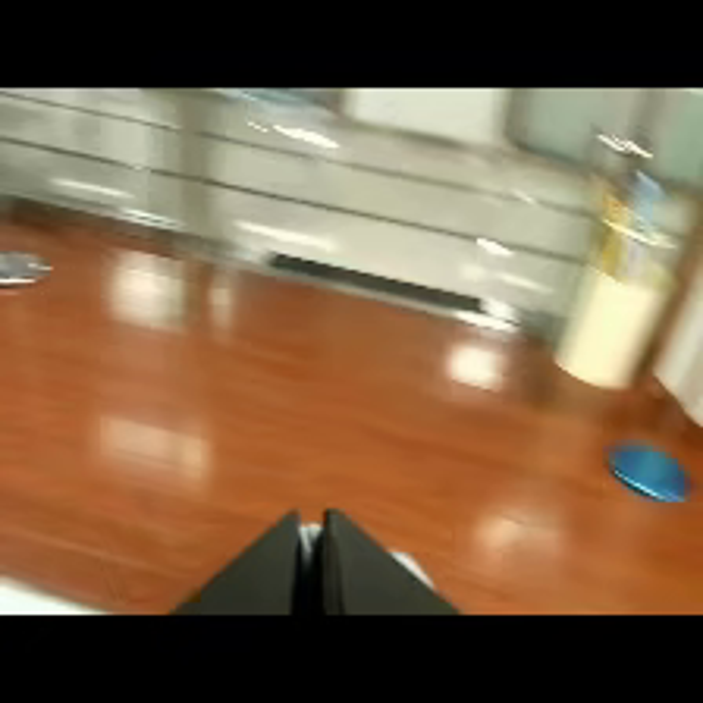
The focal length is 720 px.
Input: What's the range from the camera to pixel (384, 572)? Round it.
Output: 0.15 m.
Input: What's the camera's distance to pixel (384, 563)? Round it.
Output: 0.16 m.
